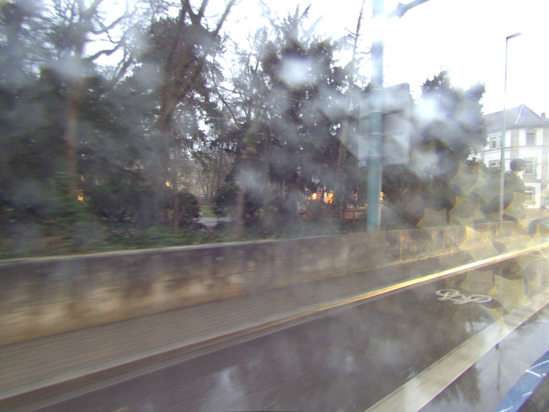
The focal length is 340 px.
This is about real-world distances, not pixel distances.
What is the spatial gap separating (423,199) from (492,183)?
8179mm

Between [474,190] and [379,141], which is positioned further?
[474,190]

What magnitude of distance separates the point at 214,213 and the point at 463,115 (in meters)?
10.6

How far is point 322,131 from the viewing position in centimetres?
1419

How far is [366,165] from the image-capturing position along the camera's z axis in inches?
363

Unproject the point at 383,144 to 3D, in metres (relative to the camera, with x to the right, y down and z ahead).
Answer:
(2.72, -1.49, 8.60)

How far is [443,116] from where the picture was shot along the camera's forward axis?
1396 centimetres

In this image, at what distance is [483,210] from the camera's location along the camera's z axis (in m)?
18.4

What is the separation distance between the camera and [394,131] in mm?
8454

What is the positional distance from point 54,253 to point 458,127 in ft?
49.2

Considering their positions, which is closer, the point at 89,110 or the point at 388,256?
the point at 89,110

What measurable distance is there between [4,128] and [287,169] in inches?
411

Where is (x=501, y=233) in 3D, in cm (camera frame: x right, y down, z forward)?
(884, 101, 1357)

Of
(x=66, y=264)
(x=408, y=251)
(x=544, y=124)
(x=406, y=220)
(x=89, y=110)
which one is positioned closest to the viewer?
(x=66, y=264)

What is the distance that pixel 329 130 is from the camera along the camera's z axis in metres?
13.8

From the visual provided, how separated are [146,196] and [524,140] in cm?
5345

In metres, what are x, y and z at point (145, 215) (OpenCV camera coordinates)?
(-4.63, 0.31, 12.11)

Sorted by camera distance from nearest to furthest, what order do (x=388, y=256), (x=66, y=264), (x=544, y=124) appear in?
(x=66, y=264), (x=388, y=256), (x=544, y=124)

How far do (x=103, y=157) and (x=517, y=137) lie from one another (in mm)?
55291

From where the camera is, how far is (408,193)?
12.5 m

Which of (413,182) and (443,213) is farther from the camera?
(443,213)

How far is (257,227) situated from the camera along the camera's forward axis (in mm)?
13717

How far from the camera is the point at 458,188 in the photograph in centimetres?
1537
